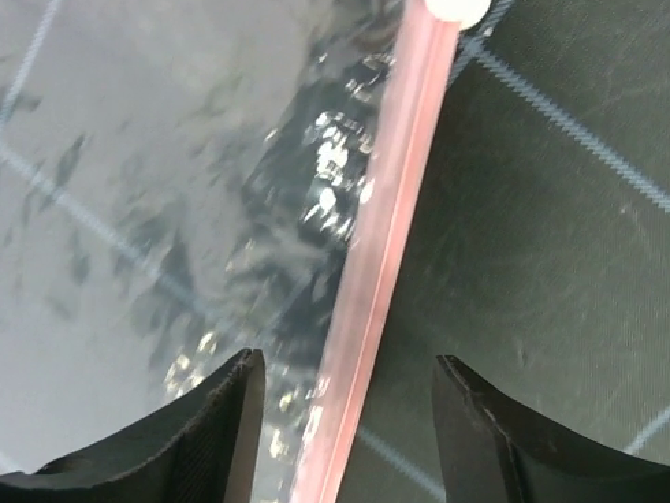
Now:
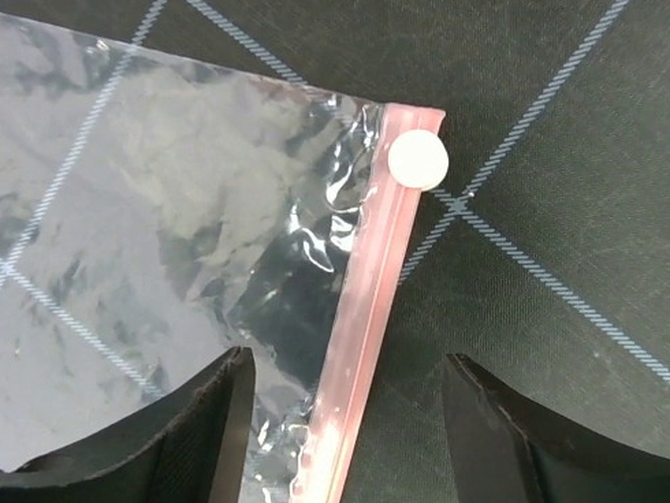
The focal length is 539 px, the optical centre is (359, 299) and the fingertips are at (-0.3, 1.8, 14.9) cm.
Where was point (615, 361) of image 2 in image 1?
[642, 216]
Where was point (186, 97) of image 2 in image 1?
out of view
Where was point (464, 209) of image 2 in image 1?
[479, 51]
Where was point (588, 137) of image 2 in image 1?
out of view
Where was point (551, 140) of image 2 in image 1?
out of view
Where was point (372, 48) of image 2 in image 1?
out of view
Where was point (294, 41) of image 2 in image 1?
out of view
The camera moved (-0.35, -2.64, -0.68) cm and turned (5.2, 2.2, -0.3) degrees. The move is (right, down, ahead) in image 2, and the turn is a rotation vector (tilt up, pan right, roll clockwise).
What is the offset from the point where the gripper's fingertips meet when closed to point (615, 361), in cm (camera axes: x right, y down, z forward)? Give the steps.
Same point in image 1: (642, 216)
Lens distortion: small
Corrected for the turn = (642, 216) rotated by (-5.2, -2.2, 0.3) degrees = (614, 268)
Disparity in y = 268 − 361 = -93 px
Pixels from centre = 268 − 299 = -31 px
Depth = (focal length × move down − pixels from centre × move ahead) ÷ disparity = (539 × (-2.64) − (-31) × (-0.68)) ÷ (-93) = (-1422.96 − 21.08) ÷ (-93) = -1444.04 ÷ (-93) = 15.5 cm
Right of the camera = (x − centre x) × depth ÷ focal length = (615 − 359) × 15.5 ÷ 539 = 7.4 cm
Down from the camera = (y − centre y) × depth ÷ focal length = (361 − 299) × 15.5 ÷ 539 = 1.8 cm
Offset = (right, down, depth) − fingertips = (7.4, 1.8, 15.5) − (-0.3, 1.8, 14.9) = (7.7, 0.0, 0.6) cm
If I closed now, would that point be between the fingertips? no
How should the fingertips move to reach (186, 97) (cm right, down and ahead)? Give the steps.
Same point in image 1: out of view, so can't triangulate
Depth by eye ≈ 16.3 cm
Right of the camera = (x − centre x) × depth ÷ focal length = (186 − 359) × 16.3 ÷ 539 = -5.2 cm
Down from the camera = (y − centre y) × depth ÷ focal length = (97 − 299) × 16.3 ÷ 539 = -6.1 cm
Offset = (right, down, depth) − fingertips = (-5.2, -6.1, 16.3) − (-0.3, 1.8, 14.9) = (-4.9, -7.9, 1.4) cm
If I closed now, would that point be between the fingertips? no
